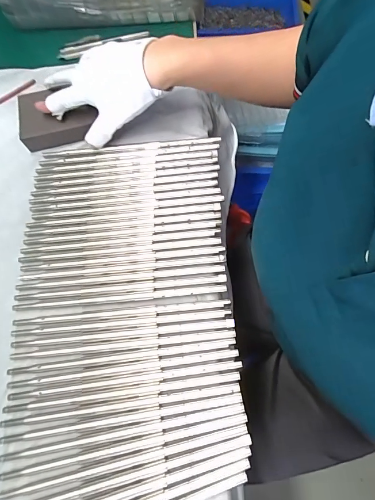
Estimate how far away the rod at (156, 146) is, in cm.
39.7
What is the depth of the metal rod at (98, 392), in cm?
29.5
